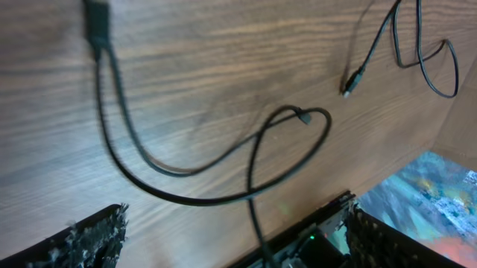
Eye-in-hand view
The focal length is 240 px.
[INFO] claw tip to the small plug seen at <355, 78> distance: 296 mm.
